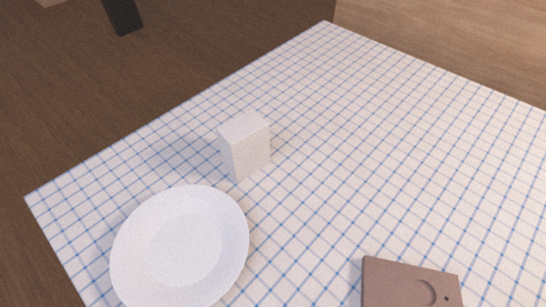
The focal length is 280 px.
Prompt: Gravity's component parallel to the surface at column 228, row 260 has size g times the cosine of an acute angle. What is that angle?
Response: 62°.

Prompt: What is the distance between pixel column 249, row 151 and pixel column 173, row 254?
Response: 162mm.

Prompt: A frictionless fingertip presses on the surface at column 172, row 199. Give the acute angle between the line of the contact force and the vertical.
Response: 29°.

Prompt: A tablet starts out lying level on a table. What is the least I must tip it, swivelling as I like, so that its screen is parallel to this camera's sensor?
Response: 39°.

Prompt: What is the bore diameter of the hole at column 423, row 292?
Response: 27mm.

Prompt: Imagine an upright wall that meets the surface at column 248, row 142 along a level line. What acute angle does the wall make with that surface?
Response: 0°.

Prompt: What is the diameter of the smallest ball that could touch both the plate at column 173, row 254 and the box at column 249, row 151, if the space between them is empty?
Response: 31mm.

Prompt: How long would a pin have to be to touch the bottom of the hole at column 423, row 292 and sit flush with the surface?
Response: 3mm.

